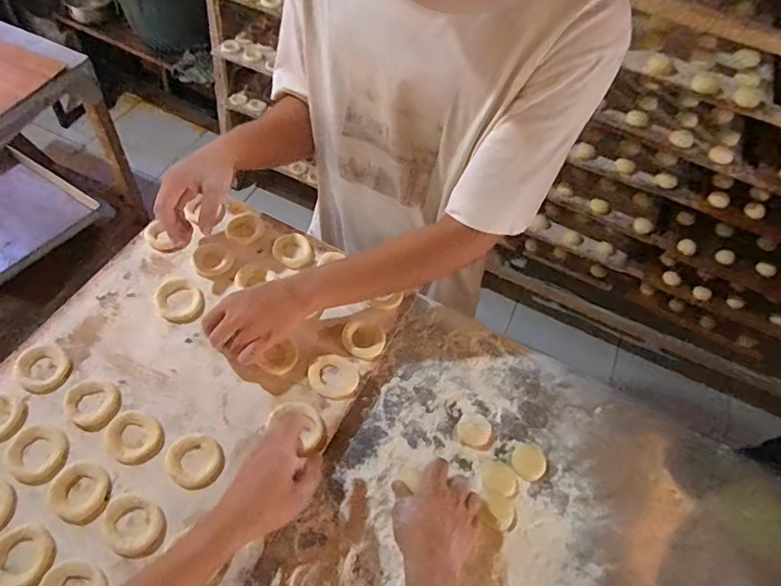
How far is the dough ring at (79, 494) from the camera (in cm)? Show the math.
Opposite edges: (48, 494), (109, 494)
Physical size ≈ 7.1 cm
Size in pixels = 109 - 48 = 61 px
Focal length ≈ 480 px
Depth = focal length · physical size / size in pixels = 480 · 7.1 / 61 = 55.9 cm
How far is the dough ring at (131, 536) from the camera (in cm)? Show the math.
Opposite edges: (134, 495), (134, 559)
Physical size ≈ 7.2 cm
Size in pixels = 559 - 495 = 64 px
Depth = focal length · physical size / size in pixels = 480 · 7.2 / 64 = 54.0 cm
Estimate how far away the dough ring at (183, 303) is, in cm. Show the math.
Opposite edges: (155, 300), (205, 300)
Physical size ≈ 7.2 cm
Size in pixels = 205 - 155 = 50 px
Depth = focal length · physical size / size in pixels = 480 · 7.2 / 50 = 69.1 cm
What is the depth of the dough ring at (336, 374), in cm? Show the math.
Opposite edges: (307, 376), (360, 376)
Physical size ≈ 7.2 cm
Size in pixels = 360 - 307 = 53 px
Depth = focal length · physical size / size in pixels = 480 · 7.2 / 53 = 65.2 cm
